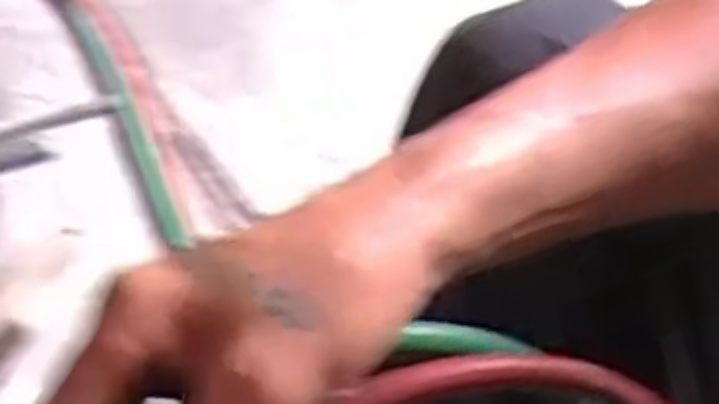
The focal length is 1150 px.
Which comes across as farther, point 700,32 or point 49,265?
point 49,265

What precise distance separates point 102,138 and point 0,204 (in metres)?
0.115

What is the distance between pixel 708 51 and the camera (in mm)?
415

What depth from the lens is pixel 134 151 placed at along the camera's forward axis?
1020mm

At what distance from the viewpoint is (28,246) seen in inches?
36.16

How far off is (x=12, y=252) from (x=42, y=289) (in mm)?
40

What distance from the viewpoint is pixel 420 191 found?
352 millimetres

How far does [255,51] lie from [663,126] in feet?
2.577

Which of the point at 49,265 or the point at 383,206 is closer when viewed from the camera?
the point at 383,206

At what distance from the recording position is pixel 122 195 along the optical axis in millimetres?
981

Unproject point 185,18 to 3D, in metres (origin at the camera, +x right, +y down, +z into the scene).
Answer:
(-0.173, -0.181, 1.132)

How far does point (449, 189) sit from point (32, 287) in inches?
25.39

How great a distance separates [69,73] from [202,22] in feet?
0.475

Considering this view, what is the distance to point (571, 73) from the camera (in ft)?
1.335

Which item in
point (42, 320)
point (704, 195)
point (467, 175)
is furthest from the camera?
point (42, 320)

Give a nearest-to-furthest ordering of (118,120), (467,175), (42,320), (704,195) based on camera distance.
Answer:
1. (467,175)
2. (704,195)
3. (42,320)
4. (118,120)

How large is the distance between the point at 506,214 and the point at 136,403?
0.438ft

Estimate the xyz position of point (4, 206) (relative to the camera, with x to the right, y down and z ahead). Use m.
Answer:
(-0.303, 0.004, 0.959)

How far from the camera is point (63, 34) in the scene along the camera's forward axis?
1.097 metres

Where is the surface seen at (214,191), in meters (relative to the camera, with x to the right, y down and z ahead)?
(-0.131, -0.010, 1.031)

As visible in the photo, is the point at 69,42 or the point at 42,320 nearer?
the point at 42,320

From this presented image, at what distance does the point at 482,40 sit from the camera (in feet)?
1.775

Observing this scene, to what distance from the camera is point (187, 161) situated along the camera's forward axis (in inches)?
40.68
